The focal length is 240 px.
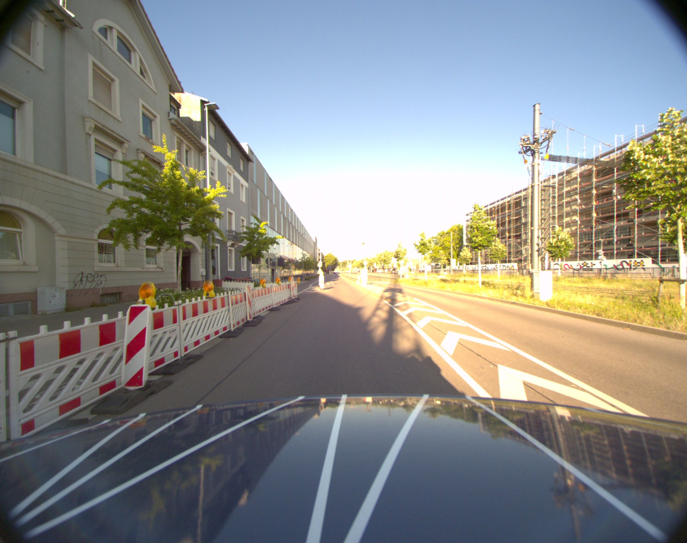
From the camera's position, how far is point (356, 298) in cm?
1473

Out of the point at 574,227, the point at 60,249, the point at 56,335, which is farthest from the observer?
the point at 574,227

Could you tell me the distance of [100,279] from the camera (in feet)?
34.8

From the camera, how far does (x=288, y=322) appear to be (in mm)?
8239

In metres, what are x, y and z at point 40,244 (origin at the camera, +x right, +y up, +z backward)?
(-10.82, 1.06, -8.57)

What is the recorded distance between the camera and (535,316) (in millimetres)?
7948

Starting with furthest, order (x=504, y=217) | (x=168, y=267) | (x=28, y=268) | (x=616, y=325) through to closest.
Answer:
1. (x=504, y=217)
2. (x=168, y=267)
3. (x=28, y=268)
4. (x=616, y=325)

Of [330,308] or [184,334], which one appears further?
[330,308]

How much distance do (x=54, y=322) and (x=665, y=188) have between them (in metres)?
19.9

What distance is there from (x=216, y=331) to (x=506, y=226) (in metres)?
76.7

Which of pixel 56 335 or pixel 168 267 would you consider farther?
pixel 168 267

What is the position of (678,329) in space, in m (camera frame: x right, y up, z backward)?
(7.89, -1.29, -5.69)

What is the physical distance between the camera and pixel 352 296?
16.2 meters

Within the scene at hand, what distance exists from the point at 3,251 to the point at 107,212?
3.59 meters

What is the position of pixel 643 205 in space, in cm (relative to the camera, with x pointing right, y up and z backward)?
(918, 212, -742)

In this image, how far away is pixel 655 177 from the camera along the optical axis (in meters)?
7.09

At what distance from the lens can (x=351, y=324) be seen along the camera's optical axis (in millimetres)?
7598

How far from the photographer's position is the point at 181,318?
4386mm

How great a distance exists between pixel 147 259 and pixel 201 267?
16.3ft

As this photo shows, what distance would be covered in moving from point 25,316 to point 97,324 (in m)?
2.68

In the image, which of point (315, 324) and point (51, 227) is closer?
point (315, 324)

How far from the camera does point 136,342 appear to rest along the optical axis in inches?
119

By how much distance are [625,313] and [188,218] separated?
14933 mm
